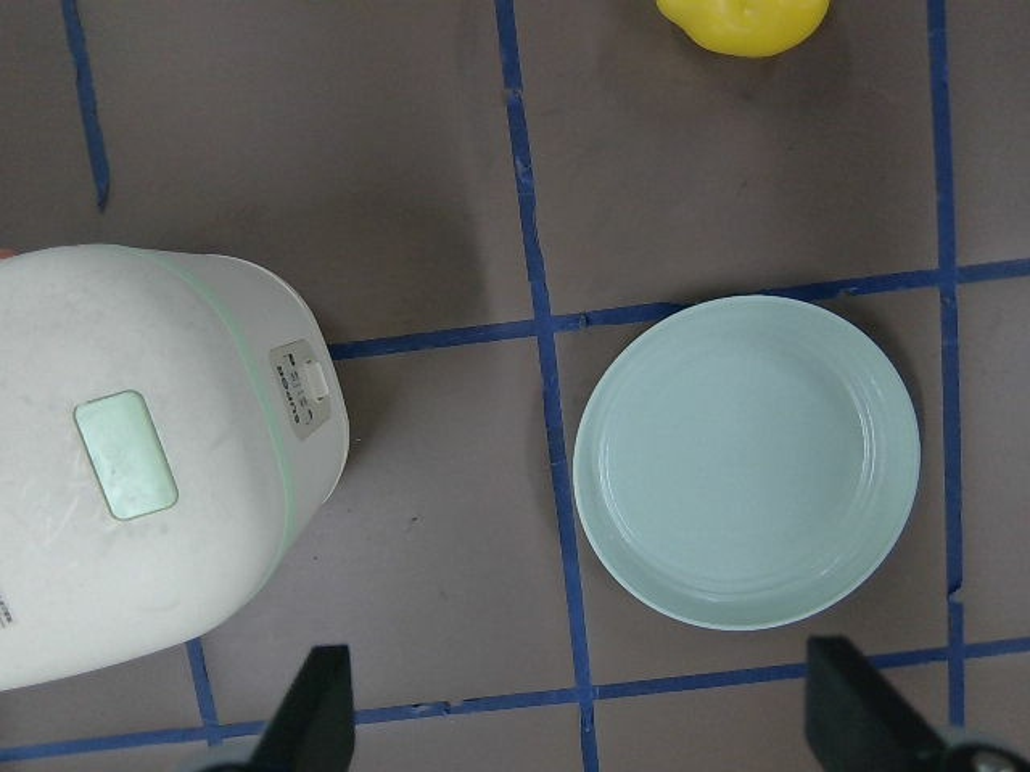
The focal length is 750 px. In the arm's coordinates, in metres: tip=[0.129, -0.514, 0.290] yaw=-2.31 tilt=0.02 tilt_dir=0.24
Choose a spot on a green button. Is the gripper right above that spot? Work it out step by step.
Green button: pixel (116, 425)
Where the gripper would land: (546, 430)
Gap right in the picture ≈ -0.158 m
Gap up in the picture ≈ 0.036 m
Picture right, in the arm's axes = (cos(yaw), sin(yaw)) = (cos(-2.31), sin(-2.31)) = (-0.674, -0.739)
Picture up, in the arm's axes = (-sin(yaw), cos(yaw)) = (0.739, -0.674)
Move = gap right · picture right + gap up · picture up = -0.158 · (-0.674, -0.739) + 0.036 · (0.739, -0.674) = (0.133, 0.092) m
Goal = tip + move = (0.129, -0.514) + (0.133, 0.092) = (0.262, -0.422) m
Distance to move = √(0.133² + 0.092²) = 0.162 m
Lined up (within 0.02 m)? 0.162 ≥ 0.02, so no
